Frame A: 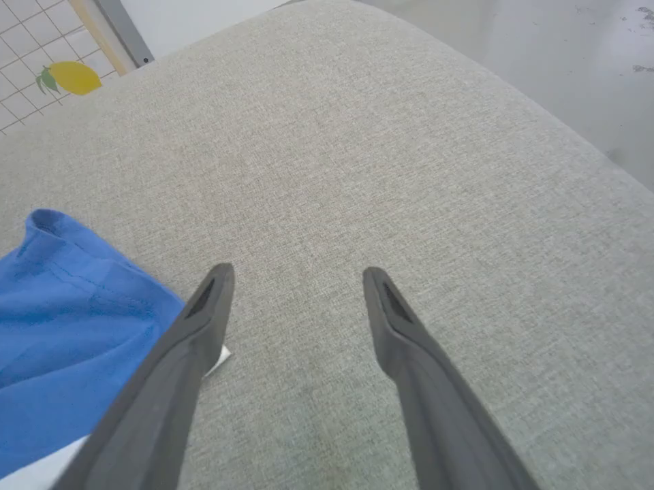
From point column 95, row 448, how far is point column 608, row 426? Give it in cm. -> 15.2 cm
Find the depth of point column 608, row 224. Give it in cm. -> 16.3 cm
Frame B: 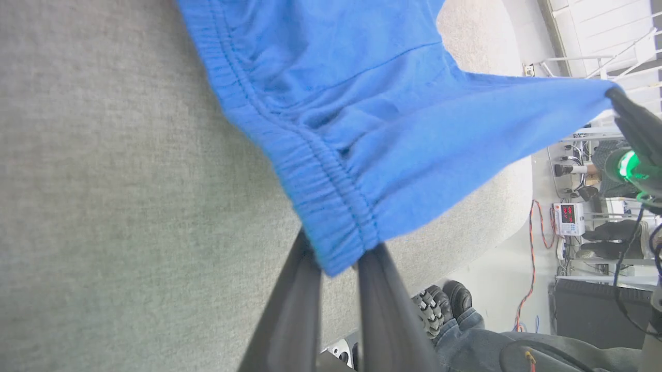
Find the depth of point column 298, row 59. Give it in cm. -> 14.7 cm
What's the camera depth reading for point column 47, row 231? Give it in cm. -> 9.0 cm
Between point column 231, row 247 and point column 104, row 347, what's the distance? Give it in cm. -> 6.5 cm
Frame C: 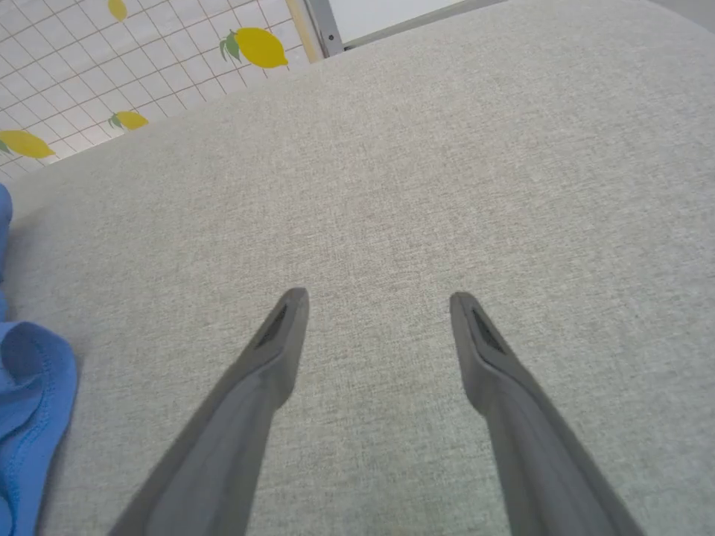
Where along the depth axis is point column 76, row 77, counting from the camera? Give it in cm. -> 72.7 cm
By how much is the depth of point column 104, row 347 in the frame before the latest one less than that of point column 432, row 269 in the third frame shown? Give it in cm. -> 5.9 cm
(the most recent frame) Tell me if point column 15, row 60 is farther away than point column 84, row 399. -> yes
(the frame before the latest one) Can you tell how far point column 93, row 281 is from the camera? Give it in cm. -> 10.0 cm
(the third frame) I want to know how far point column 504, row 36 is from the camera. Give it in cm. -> 25.9 cm
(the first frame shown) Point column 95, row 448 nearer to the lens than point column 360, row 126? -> yes
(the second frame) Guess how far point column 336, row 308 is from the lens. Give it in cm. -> 17.9 cm
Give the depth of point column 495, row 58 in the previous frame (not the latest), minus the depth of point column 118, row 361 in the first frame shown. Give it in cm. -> 21.0 cm
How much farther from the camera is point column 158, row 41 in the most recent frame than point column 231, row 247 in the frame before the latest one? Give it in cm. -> 56.3 cm
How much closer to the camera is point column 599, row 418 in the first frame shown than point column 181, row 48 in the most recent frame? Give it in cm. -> 58.8 cm
